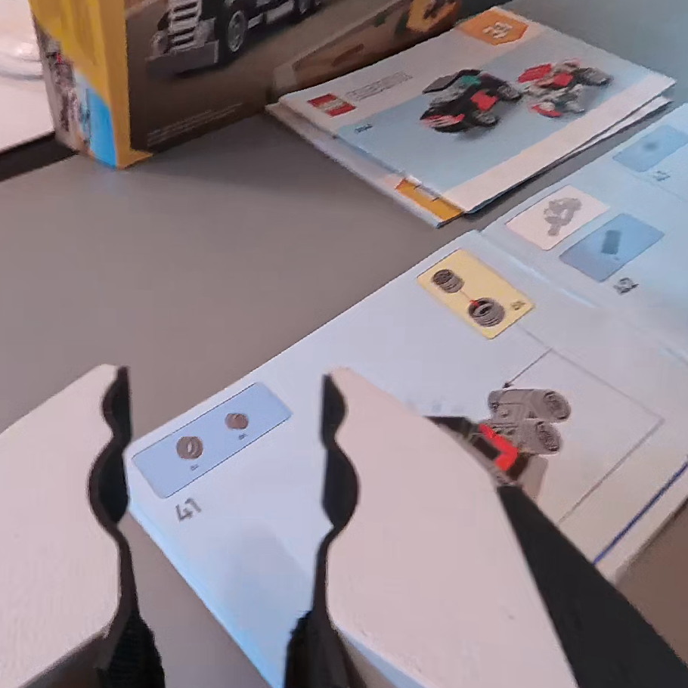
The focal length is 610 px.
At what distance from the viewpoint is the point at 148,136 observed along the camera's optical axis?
29.8 cm

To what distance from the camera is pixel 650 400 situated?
0.798 feet

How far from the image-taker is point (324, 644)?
73mm

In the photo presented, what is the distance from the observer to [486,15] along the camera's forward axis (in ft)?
1.508

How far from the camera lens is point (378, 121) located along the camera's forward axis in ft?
1.152

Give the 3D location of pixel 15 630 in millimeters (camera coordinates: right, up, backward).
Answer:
(-38, -33, -61)

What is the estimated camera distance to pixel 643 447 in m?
0.228

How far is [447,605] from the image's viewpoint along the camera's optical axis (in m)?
0.074

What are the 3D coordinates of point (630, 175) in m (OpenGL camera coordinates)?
(0.137, 0.080, -0.351)

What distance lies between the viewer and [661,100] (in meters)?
0.408

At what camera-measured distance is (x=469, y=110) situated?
14.67 inches
